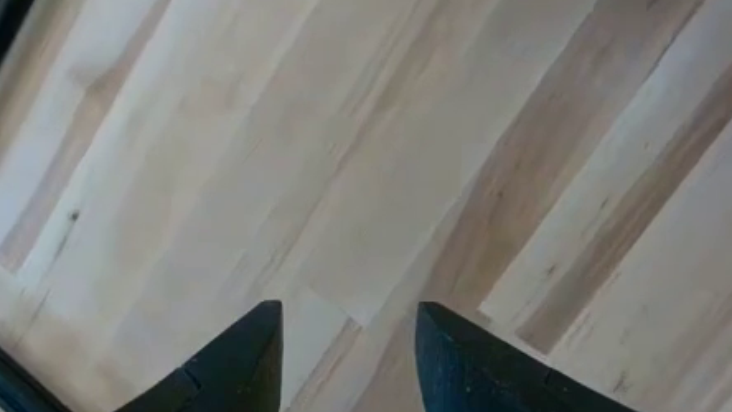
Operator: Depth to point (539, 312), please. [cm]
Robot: Approx. 30.2cm
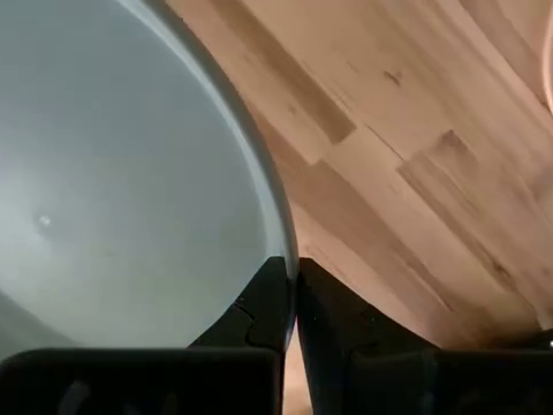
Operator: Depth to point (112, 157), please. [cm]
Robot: Approx. 11.5cm
